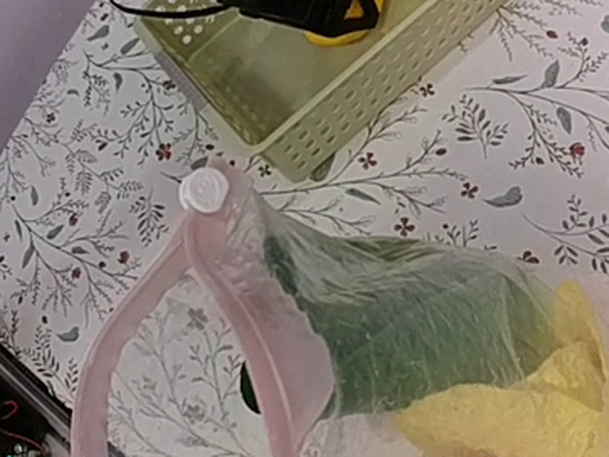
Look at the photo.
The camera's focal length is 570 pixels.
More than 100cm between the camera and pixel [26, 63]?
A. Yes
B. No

B.

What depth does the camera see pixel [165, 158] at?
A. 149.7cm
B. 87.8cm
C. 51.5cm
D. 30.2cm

C.

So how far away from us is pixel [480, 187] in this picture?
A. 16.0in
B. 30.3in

A.

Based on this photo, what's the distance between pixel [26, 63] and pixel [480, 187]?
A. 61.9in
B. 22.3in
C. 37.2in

B.

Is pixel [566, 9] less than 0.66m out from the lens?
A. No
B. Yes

B.

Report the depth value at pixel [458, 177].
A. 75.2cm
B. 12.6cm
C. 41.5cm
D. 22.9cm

C.

